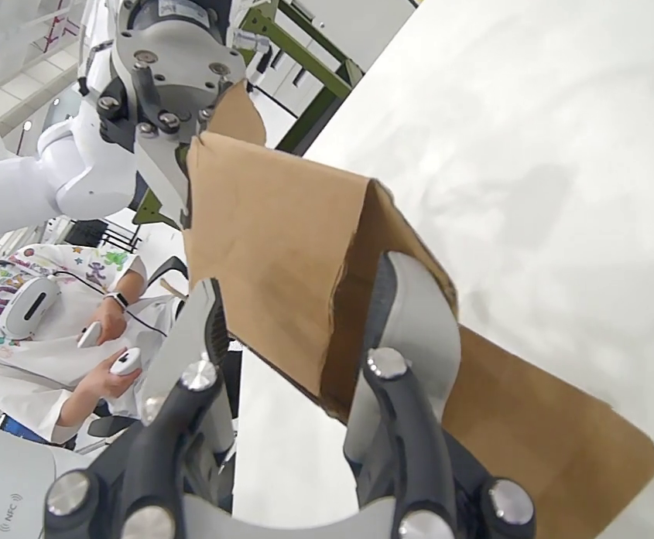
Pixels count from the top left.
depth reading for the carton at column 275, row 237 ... 12.9cm.
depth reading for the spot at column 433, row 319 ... 9.1cm.
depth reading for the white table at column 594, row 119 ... 23.3cm.
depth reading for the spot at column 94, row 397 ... 78.5cm.
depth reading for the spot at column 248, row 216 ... 13.3cm.
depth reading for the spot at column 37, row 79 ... 530.0cm.
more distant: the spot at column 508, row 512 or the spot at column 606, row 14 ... The spot at column 606, row 14.
